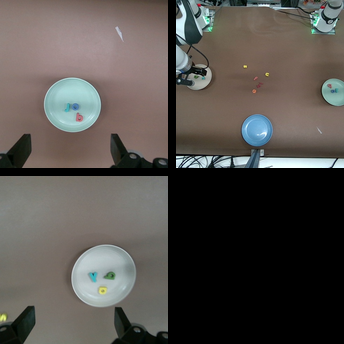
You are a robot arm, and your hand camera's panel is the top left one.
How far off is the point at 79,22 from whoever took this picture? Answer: 45.3 centimetres
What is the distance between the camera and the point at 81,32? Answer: 45.8 centimetres
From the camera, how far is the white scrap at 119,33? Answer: 46.0 centimetres
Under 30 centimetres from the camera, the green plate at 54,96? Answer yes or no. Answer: no
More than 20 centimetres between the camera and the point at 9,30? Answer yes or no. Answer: yes
